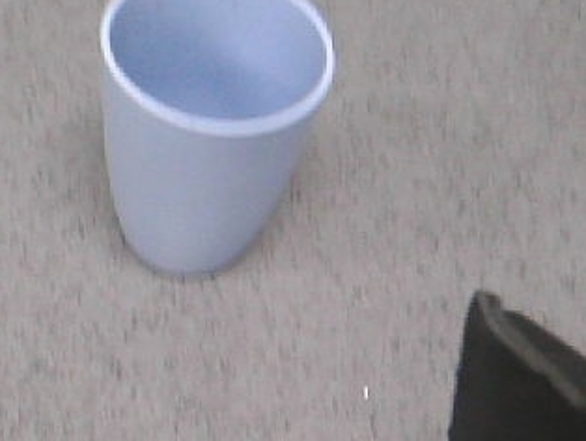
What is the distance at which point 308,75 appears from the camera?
324mm

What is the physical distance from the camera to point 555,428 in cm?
9.4

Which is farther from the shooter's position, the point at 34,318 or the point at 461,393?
the point at 34,318

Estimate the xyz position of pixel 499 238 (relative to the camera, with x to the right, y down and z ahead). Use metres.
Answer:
(0.091, 0.007, 0.416)

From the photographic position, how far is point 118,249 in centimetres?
37.2

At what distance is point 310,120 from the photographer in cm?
30.1

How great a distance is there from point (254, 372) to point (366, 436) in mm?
47

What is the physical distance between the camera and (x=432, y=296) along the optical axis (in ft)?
1.282

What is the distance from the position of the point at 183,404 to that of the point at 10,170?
12.7 centimetres

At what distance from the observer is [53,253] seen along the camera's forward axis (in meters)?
0.364

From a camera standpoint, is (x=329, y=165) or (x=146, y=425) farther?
(x=329, y=165)

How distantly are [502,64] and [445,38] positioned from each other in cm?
3.3

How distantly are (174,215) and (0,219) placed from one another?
0.291ft

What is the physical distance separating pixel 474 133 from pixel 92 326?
211 millimetres

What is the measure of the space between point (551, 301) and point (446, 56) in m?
0.146

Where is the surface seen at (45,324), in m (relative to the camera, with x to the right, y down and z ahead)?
(-0.094, 0.039, 0.345)

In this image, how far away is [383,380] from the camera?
0.362m

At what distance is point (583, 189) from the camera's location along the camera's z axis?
1.457ft

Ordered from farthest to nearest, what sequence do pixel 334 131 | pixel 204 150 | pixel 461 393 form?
pixel 334 131
pixel 204 150
pixel 461 393

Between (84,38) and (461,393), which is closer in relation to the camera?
(461,393)

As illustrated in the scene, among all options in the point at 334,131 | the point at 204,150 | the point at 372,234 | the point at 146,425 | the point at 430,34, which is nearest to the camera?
the point at 204,150

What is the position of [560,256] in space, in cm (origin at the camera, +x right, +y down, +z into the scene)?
(11.7, 1.5, 41.7)

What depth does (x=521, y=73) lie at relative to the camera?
0.485 m
